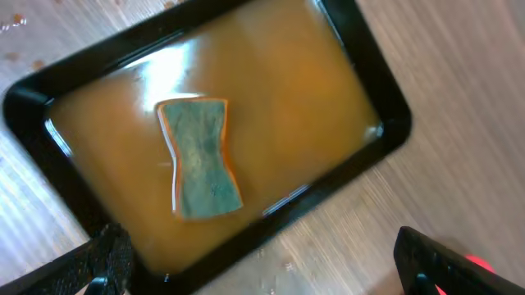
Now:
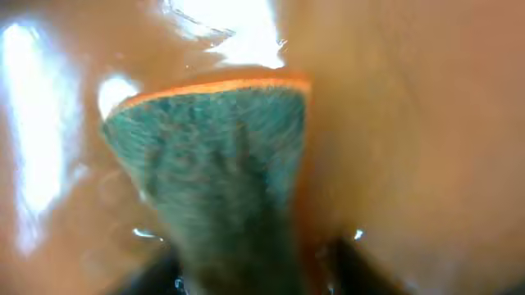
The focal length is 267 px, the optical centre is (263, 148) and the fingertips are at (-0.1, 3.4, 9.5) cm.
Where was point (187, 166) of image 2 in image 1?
[188, 121]
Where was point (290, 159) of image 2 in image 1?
[220, 122]
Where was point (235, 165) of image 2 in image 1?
[202, 122]
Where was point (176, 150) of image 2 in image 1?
[185, 116]
